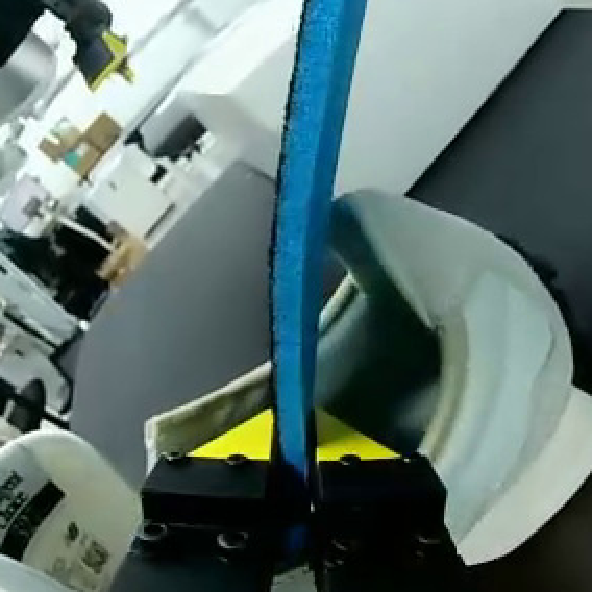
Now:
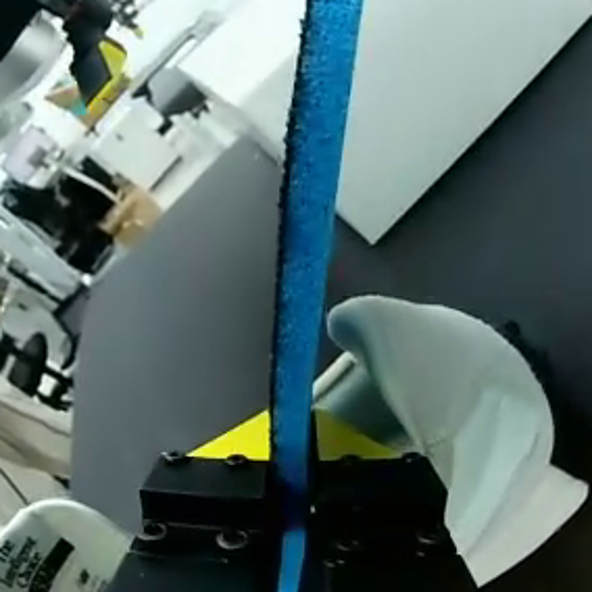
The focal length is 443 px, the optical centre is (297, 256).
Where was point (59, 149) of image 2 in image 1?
[53, 198]
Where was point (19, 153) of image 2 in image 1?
[14, 202]
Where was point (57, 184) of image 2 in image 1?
[52, 233]
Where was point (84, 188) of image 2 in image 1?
[79, 237]
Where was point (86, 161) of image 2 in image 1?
[80, 210]
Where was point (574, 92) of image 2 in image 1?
[551, 77]
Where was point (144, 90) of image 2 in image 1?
[136, 136]
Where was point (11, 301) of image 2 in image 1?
[8, 347]
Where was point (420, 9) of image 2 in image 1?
[398, 5]
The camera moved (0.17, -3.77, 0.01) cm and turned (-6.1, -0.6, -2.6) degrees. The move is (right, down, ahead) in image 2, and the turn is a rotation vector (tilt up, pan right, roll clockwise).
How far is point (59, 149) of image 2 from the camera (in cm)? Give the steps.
In image 1: (53, 198)
Lens distortion: too large to triangulate
Depth ≈ 384.3 cm
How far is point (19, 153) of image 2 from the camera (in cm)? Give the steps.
In image 1: (14, 202)
Lens distortion: too large to triangulate
Depth ≈ 367.2 cm
